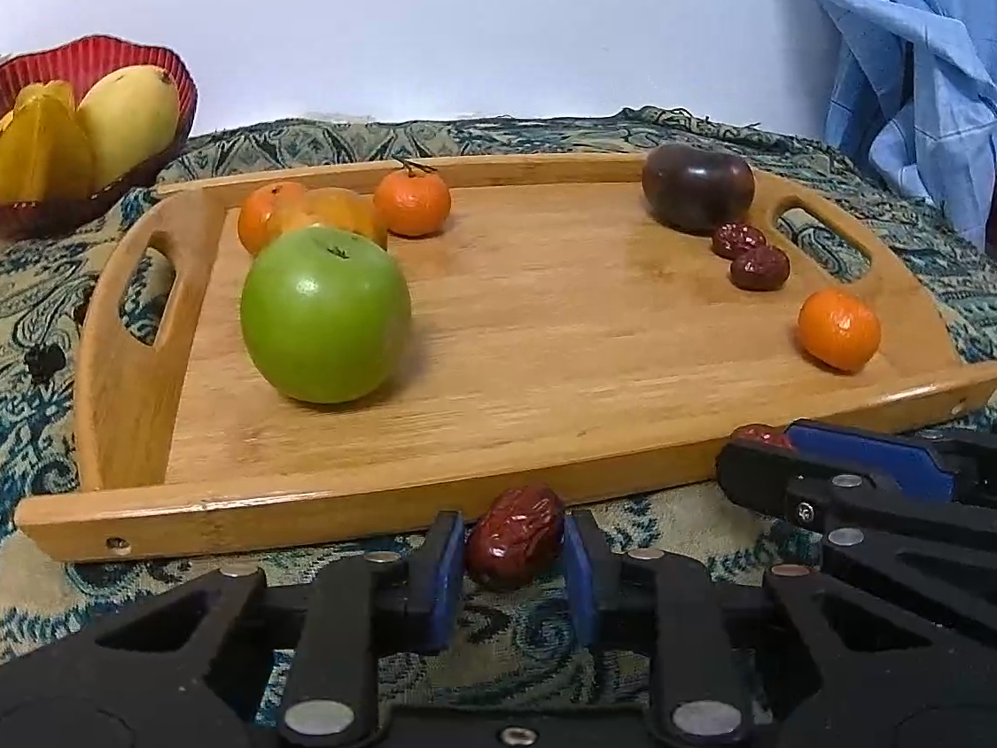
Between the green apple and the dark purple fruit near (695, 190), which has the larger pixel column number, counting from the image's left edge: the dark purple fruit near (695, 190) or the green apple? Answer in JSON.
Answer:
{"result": "the dark purple fruit"}
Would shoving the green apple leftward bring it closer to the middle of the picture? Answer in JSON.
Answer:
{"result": "no"}
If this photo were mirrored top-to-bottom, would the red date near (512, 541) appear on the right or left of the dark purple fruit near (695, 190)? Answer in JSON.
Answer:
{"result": "left"}
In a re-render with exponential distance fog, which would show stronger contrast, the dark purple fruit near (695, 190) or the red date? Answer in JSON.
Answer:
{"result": "the red date"}
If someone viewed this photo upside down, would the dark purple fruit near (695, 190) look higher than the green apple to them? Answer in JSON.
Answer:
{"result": "no"}
